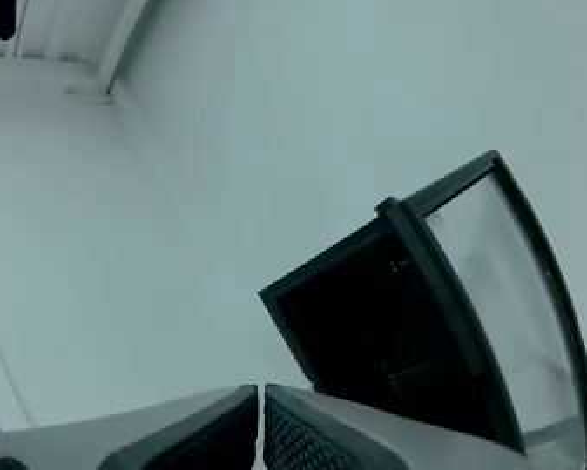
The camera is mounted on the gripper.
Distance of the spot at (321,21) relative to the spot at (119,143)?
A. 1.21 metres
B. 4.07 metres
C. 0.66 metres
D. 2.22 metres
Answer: A.
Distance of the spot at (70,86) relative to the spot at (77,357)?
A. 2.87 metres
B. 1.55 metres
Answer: B.
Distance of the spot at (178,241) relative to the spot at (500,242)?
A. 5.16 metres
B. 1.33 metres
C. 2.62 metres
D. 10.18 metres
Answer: B.
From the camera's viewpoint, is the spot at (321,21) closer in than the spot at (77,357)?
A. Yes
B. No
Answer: B.
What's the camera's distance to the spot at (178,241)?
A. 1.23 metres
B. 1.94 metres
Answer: A.
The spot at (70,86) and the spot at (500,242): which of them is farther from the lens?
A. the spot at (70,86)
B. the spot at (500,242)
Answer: A.
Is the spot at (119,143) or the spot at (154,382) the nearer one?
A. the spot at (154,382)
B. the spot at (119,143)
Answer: A.
